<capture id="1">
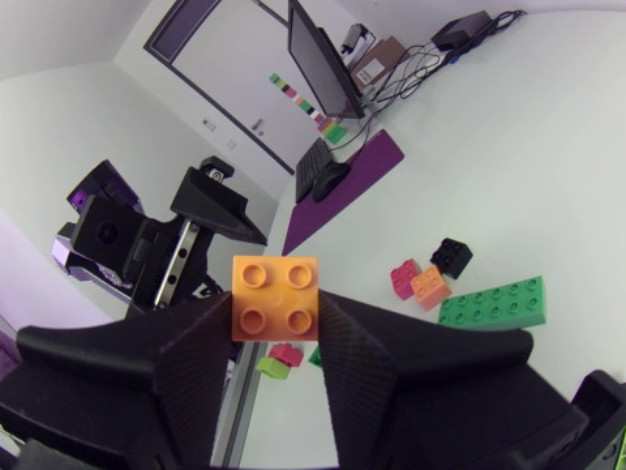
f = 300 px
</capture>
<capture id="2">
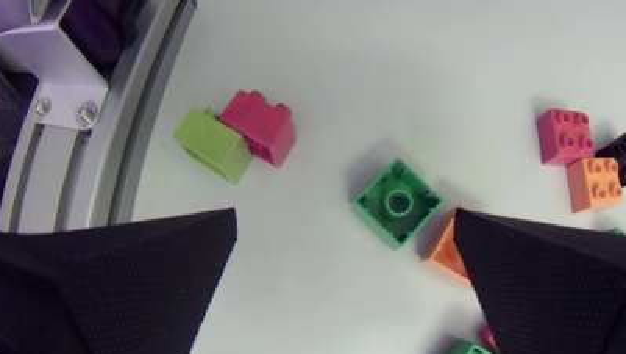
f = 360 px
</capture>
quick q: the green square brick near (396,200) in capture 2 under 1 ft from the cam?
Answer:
Yes.
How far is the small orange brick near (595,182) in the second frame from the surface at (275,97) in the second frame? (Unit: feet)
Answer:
They're about 0.7 ft apart.
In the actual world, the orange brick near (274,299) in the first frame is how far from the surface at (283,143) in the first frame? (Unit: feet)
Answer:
Just about 8.6 ft.
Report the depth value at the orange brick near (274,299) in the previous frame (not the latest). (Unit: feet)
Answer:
The camera is 0.3 ft from the orange brick near (274,299) in the previous frame (not the latest).
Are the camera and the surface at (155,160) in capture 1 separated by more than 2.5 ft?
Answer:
Yes.
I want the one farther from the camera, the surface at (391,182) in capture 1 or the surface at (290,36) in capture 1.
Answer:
The surface at (290,36) in capture 1 is the farther one.
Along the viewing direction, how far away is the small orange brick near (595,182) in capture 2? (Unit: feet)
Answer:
Its depth is about 0.5 ft.
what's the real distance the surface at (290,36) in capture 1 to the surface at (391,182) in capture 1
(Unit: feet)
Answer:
Looks like 2.5 ft.
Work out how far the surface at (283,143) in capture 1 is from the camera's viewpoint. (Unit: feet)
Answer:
8.4 ft or so.
